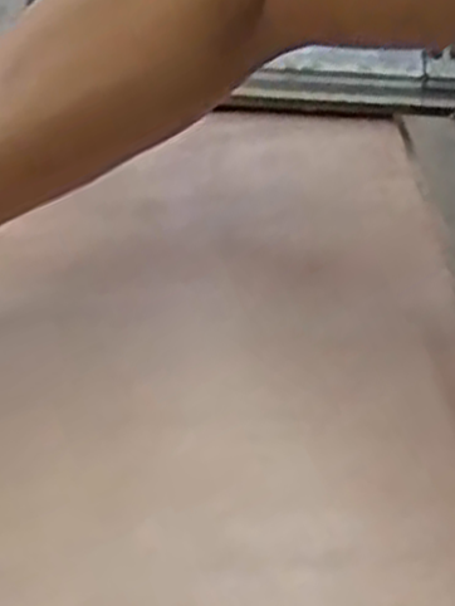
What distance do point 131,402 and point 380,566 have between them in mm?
128

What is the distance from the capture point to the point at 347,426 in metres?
0.402

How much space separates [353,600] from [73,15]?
236 mm

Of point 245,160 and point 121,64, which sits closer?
point 121,64

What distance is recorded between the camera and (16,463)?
0.391 metres

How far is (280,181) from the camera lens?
1.677ft

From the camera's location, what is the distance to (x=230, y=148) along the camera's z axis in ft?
1.709

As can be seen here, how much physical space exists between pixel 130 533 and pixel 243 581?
4.9cm

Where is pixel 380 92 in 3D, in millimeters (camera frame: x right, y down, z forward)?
(82, -113, 528)

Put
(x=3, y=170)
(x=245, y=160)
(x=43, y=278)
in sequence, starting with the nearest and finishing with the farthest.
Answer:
(x=3, y=170) → (x=43, y=278) → (x=245, y=160)

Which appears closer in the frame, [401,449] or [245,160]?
[401,449]

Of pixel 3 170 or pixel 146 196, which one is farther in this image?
pixel 146 196

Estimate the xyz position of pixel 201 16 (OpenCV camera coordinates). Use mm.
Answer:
(-10, -104, 359)

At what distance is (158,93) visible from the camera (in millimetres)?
368

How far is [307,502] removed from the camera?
377mm

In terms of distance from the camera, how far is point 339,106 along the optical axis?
53.6 centimetres

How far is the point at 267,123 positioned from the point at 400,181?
0.081 metres

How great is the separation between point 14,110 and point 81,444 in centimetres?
14.0

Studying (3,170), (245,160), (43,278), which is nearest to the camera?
(3,170)

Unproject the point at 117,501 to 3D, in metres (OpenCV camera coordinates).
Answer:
(-0.044, 0.080, 0.380)

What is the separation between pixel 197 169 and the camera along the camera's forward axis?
50.9 centimetres

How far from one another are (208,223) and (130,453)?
0.468ft

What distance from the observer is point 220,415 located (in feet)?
1.338
